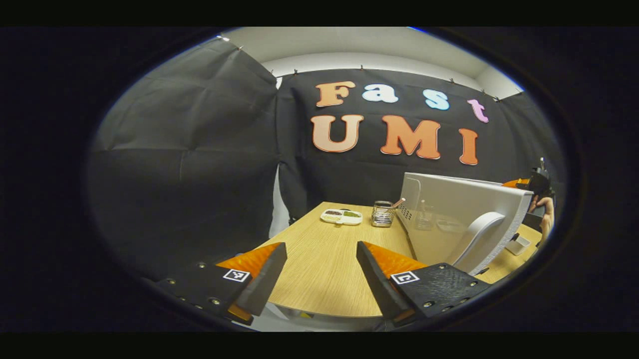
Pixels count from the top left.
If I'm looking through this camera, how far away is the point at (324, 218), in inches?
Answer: It's roughly 24.1 in from the lens.
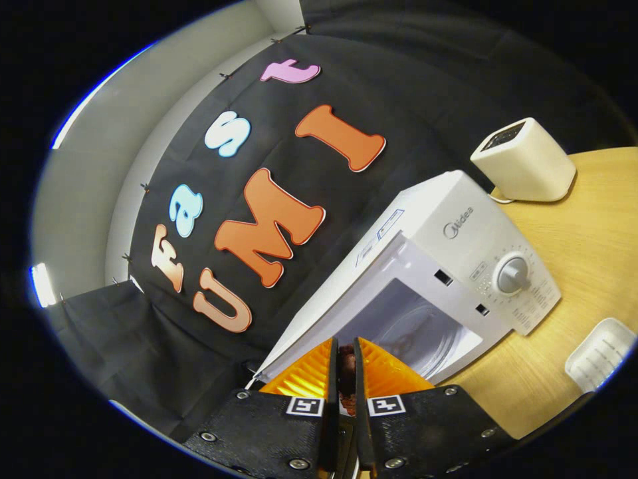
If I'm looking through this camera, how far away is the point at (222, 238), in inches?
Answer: It's roughly 28.8 in from the lens.
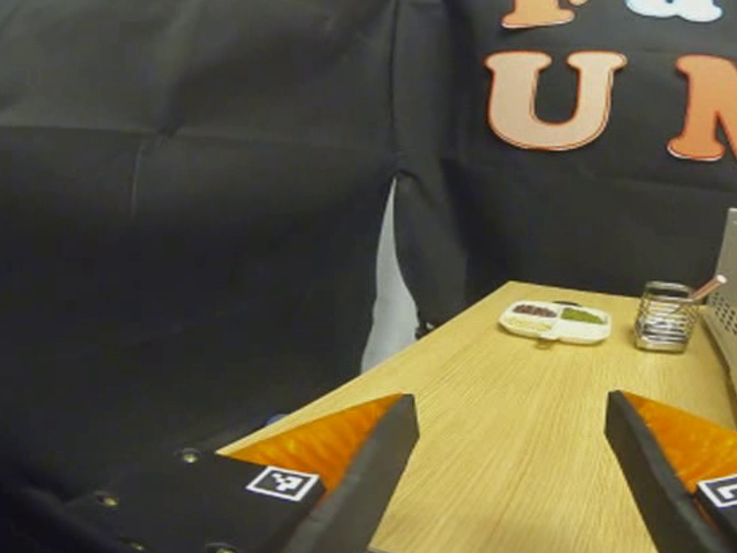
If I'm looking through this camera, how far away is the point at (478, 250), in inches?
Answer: It's roughly 41.6 in from the lens.
